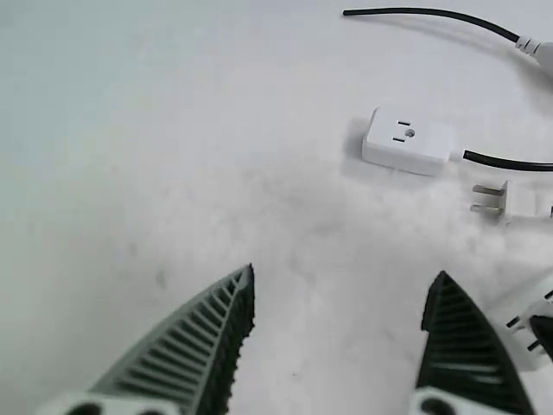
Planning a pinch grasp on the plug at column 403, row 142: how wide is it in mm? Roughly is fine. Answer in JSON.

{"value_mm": 33}

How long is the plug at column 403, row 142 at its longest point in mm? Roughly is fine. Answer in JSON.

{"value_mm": 54}

